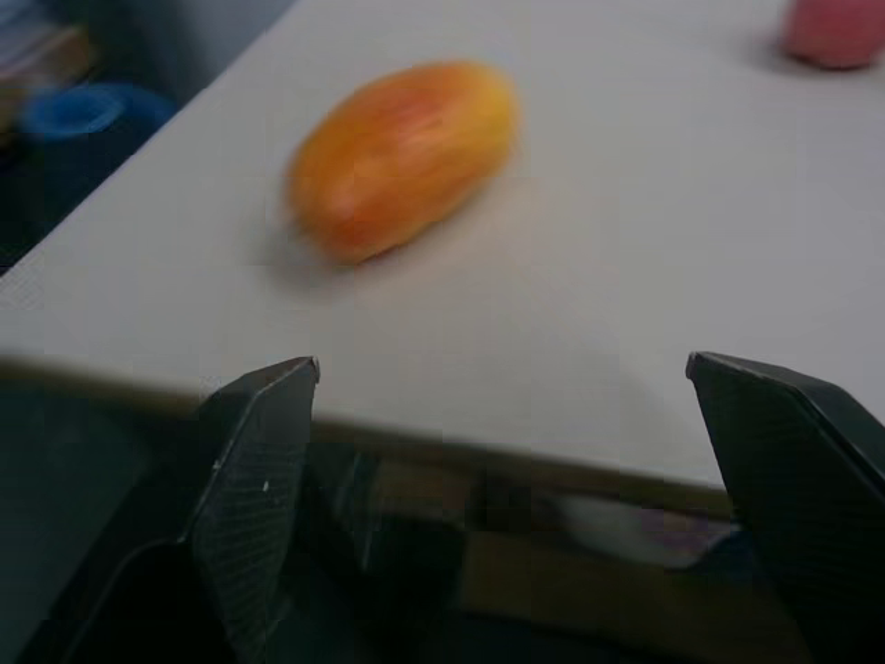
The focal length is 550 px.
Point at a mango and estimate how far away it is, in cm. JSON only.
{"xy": [401, 157], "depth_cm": 18.4}
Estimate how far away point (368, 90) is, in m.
0.205
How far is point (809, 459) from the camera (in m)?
0.067
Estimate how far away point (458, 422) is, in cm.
16.4
